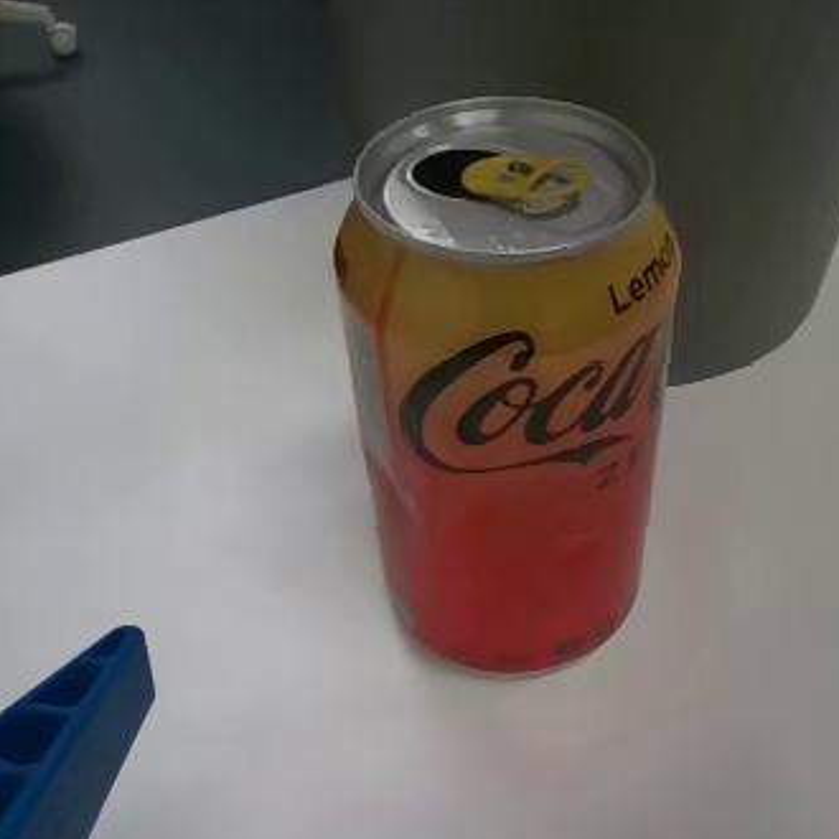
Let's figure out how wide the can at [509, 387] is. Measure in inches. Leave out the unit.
2.4
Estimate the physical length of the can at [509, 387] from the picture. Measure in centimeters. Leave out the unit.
12.8
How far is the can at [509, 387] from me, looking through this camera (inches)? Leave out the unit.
6.8
